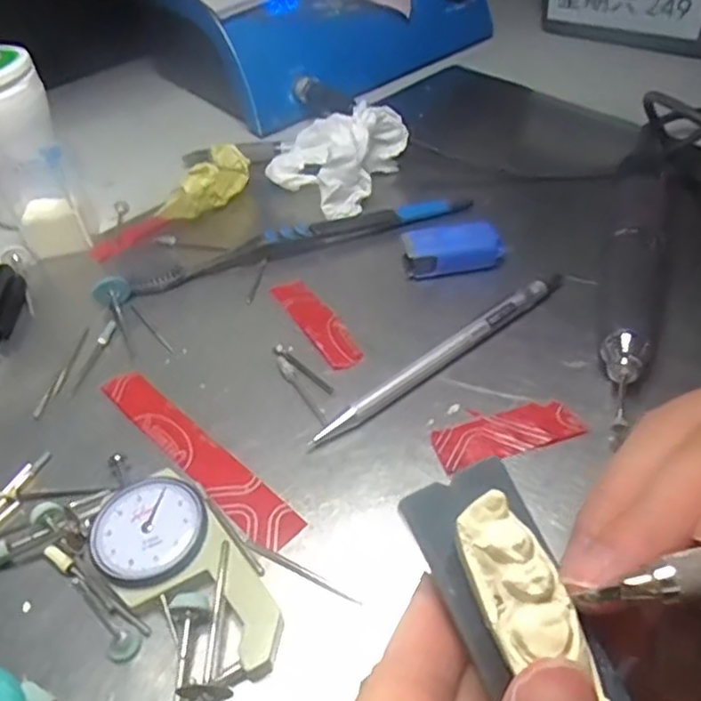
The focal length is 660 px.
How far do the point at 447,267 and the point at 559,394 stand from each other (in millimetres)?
87

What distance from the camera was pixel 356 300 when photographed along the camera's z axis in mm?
311

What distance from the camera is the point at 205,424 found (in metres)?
0.260

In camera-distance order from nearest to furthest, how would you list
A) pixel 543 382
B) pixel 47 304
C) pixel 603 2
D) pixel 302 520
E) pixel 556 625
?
pixel 556 625
pixel 302 520
pixel 543 382
pixel 47 304
pixel 603 2

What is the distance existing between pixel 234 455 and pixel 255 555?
0.145ft

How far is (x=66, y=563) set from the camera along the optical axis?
0.713ft

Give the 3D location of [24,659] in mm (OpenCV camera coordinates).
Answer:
(-98, 93, 198)

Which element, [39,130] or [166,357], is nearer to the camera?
[166,357]

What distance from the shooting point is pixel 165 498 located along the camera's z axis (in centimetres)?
22.2

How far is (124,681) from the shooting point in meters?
0.191

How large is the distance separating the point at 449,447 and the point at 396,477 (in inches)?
0.89

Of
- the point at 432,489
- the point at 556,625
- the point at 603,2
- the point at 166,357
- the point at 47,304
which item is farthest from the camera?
the point at 603,2

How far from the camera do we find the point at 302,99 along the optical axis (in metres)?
0.431

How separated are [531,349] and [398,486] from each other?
89 mm

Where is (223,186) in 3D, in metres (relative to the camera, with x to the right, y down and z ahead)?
(-0.071, -0.091, 0.368)

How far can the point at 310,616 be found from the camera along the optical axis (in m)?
0.203

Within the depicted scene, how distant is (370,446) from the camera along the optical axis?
24.7cm

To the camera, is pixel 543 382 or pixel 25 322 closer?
pixel 543 382

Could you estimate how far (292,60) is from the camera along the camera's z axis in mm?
436

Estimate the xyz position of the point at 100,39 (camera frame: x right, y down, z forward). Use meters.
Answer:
(-0.202, -0.251, 0.533)

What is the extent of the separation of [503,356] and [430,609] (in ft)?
0.491

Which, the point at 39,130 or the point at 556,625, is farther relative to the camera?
the point at 39,130

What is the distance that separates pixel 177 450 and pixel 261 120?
261 millimetres
